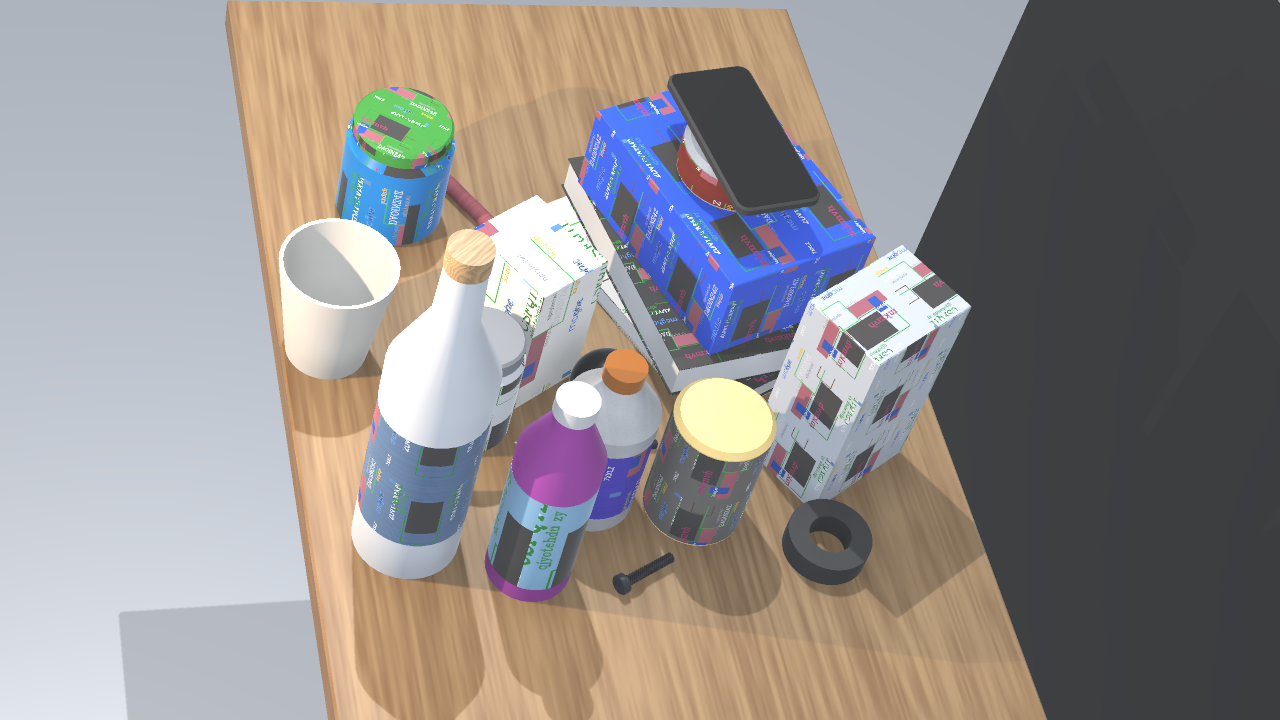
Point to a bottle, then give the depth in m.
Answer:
[430,423], 1.427 m

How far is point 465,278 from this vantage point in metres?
1.356

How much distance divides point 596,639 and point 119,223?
4.719 feet

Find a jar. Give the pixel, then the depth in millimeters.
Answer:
[396,164], 1682 millimeters

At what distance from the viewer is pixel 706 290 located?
1660mm

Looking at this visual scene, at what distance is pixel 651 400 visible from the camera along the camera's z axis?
61.21 inches

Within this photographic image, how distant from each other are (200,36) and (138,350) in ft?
1.836

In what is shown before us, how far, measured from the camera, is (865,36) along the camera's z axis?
10.980 feet

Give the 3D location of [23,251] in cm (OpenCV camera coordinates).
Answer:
(-75.2, -13.2, 274.5)

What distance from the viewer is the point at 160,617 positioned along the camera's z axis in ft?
8.069

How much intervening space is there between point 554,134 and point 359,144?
0.757ft

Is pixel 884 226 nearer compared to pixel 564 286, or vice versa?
pixel 564 286

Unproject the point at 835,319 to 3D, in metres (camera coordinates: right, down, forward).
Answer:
(0.136, -0.028, 1.562)

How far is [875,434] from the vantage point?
164.9 cm

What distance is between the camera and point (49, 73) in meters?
2.944

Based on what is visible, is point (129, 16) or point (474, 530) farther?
point (129, 16)

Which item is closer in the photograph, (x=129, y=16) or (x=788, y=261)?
(x=788, y=261)

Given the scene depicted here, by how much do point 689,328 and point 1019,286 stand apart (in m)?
0.562

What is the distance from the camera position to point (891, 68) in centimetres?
331.3
